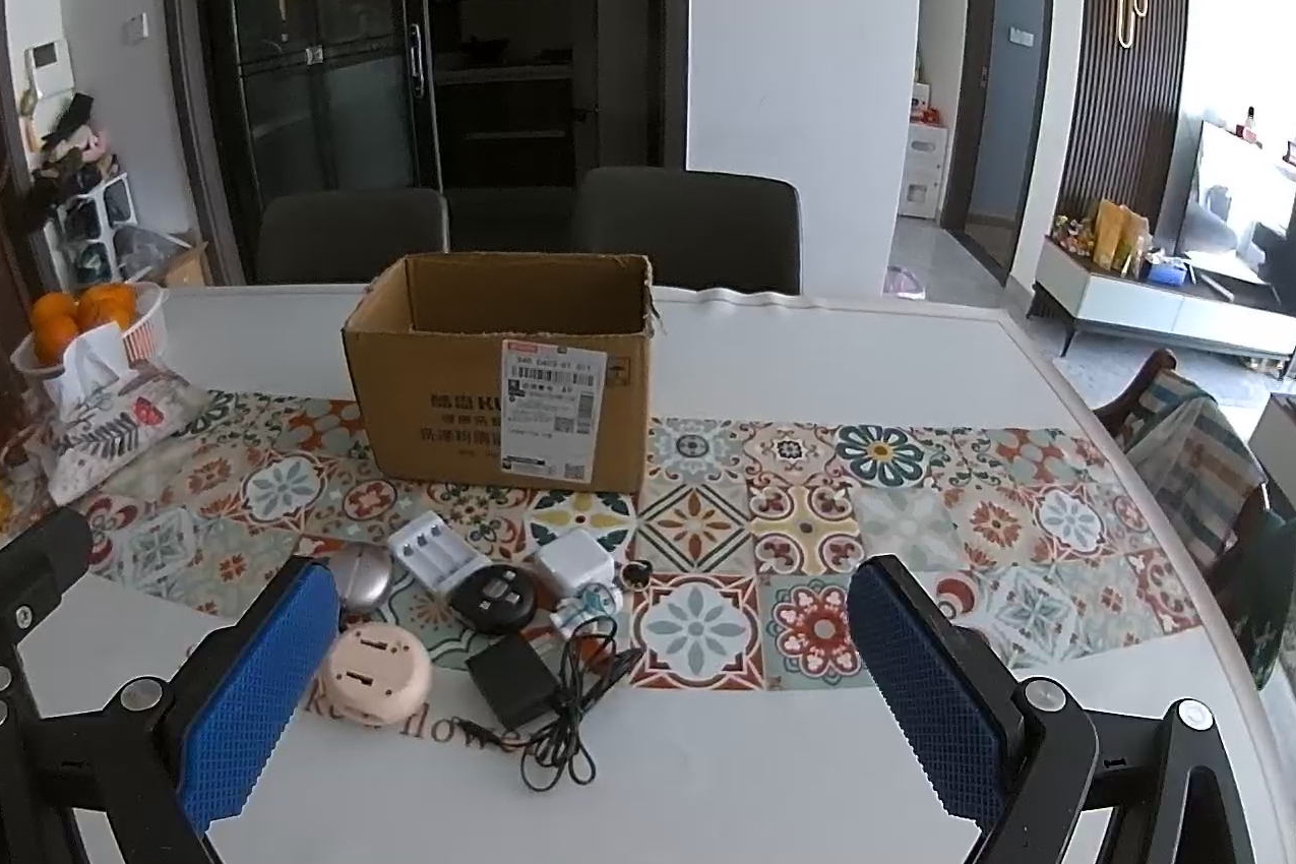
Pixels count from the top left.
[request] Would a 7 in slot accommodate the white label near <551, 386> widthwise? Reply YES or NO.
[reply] YES
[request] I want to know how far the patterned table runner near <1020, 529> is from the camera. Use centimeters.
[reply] 45.4
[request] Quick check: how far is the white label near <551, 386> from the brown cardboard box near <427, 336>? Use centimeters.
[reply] 9.8
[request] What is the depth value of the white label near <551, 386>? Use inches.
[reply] 18.1
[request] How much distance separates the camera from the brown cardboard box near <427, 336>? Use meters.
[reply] 0.446
